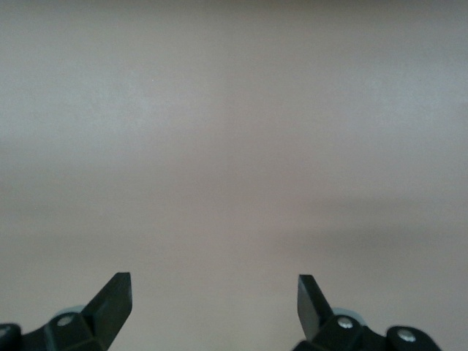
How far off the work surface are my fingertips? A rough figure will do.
430 millimeters
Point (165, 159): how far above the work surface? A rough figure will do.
0 millimeters
